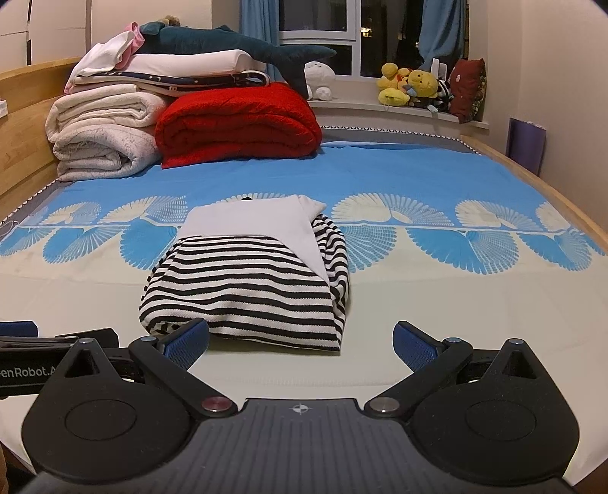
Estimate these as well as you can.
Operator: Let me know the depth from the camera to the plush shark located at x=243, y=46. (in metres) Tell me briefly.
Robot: Around 0.858m.
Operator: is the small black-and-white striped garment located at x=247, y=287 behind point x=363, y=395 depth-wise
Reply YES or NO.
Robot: YES.
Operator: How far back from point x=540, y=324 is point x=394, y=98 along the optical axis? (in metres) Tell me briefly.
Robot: It's 0.915m farther away.
